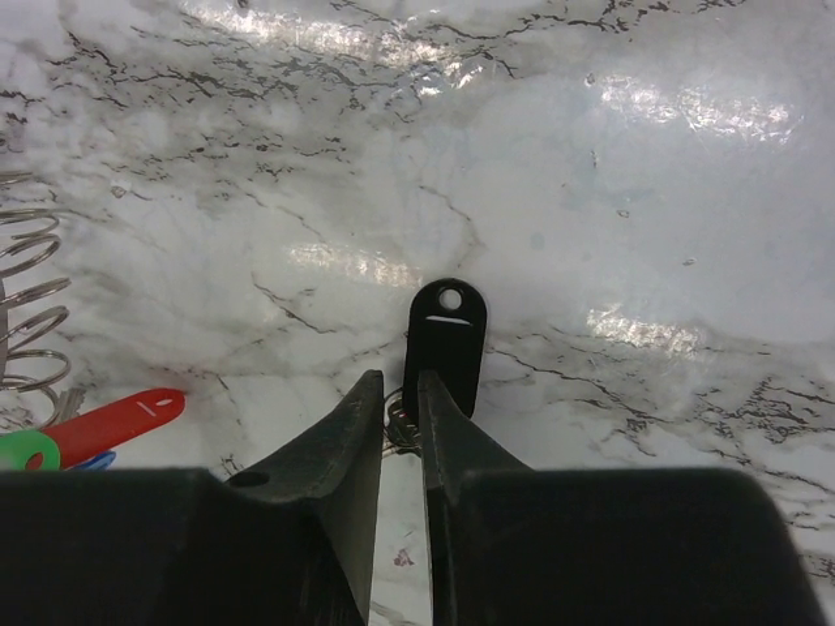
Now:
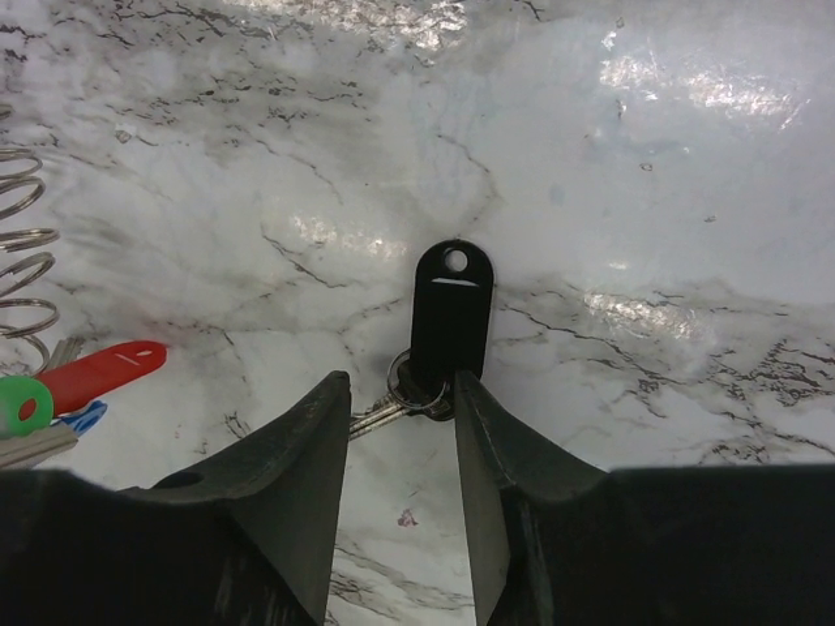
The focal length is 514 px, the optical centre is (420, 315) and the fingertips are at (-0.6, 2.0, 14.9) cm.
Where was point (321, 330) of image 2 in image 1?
[313, 375]
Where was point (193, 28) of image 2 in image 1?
[184, 90]
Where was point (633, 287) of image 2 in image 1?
[616, 329]
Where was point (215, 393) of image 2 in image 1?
[211, 436]
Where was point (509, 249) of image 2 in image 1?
[492, 294]
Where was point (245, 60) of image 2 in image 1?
[233, 119]
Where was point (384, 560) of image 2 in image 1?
[382, 600]
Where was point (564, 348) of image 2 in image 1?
[551, 389]
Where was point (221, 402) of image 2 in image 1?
[216, 444]
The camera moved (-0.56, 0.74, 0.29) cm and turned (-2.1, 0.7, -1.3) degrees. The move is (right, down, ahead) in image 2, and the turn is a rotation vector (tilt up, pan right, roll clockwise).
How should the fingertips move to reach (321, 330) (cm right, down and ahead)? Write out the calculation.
Match in image 1: (313, 375)
Lens distortion: small
With the camera's turn undone = (313, 375) rotated by (2.1, -0.7, 1.3) degrees = (306, 354)
Parallax in y = 354 - 330 = 24 px
Pixels from centre = 354 - 315 = 39 px
Depth = (focal length × move down - pixels from centre × move ahead) / parallax = (514 × 0.74 - 39 × 0.29) / 24 = (380.36 - 11.31) / 24 = 369.05 / 24 = 15.4 cm
Right of the camera = (x - centre x) × depth / focal length = (321 - 420) × 15.4 / 514 = -3.0 cm
Down from the camera = (y - centre y) × depth / focal length = (330 - 315) × 15.4 / 514 = 0.4 cm
From the fingertips = (right, down, depth) - fingertips = (-3.0, 0.4, 15.4) - (-0.6, 2.0, 14.9) = (-2.4, -1.6, 0.5) cm
Is that point where the fingertips would close? maybe
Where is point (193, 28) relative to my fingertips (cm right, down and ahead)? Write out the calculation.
Match in image 1: (184, 90)
Lens distortion: small
With the camera's turn undone = (184, 90) rotated by (2.1, -0.7, 1.3) degrees = (178, 60)
Parallax in y = 60 - 28 = 32 px
Pixels from centre = 60 - 315 = -255 px
Depth = (focal length × move down - pixels from centre × move ahead) / parallax = (514 × 0.74 - (-255) × 0.29) / 32 = (380.36 - (-73.95)) / 32 = 454.31 / 32 = 14.2 cm
Right of the camera ≈ -6.4 cm
Down from the camera ≈ -8.1 cm
From the fingertips = (right, down, depth) - fingertips = (-6.4, -8.1, 14.2) - (-0.6, 2.0, 14.9) = (-5.8, -10.1, -0.7) cm
Is that point where the fingertips would close? no
